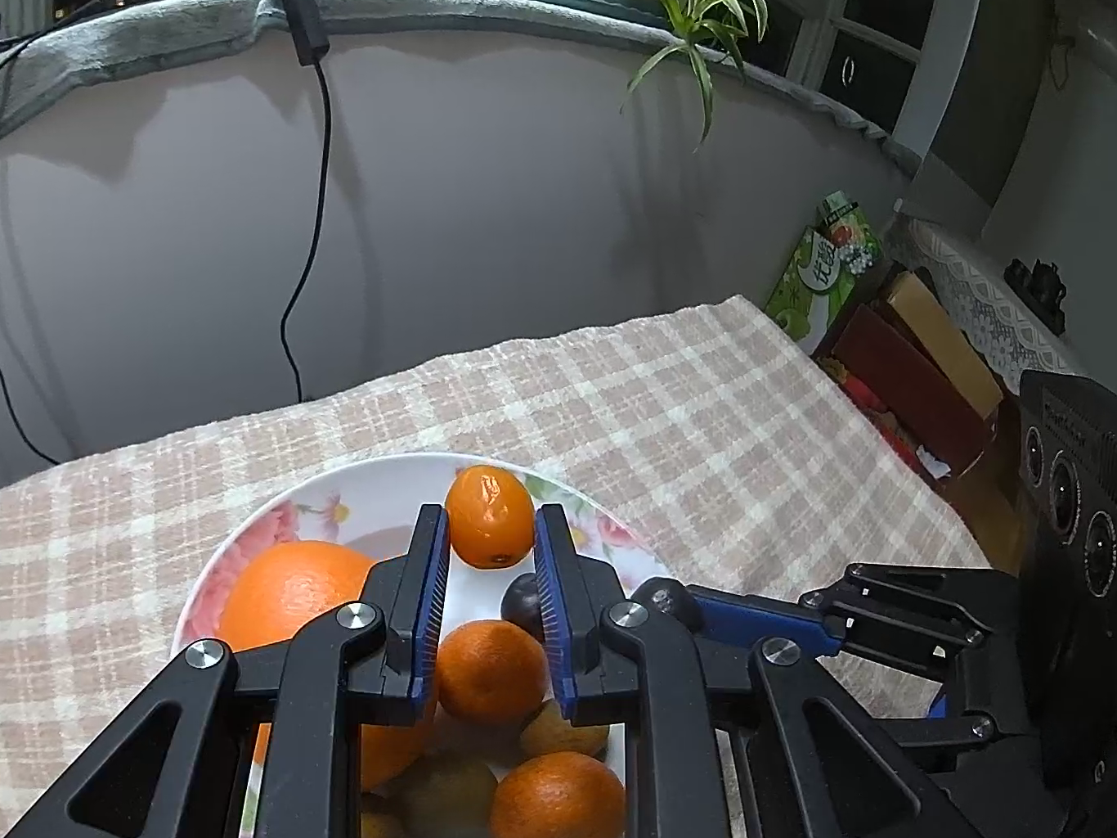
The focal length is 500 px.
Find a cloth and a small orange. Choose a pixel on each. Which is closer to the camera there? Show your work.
Cloth: at (707, 451), depth ~ 26.7 cm
Small orange: at (490, 506), depth ~ 12.2 cm
Compare the depths: 12.2 < 26.7
Closer: small orange
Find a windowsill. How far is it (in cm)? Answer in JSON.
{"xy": [172, 33], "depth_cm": 18.8}
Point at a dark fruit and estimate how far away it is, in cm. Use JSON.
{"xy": [671, 591], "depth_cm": 13.3}
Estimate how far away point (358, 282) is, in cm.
39.3
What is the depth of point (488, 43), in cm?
29.2
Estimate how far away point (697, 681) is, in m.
0.062
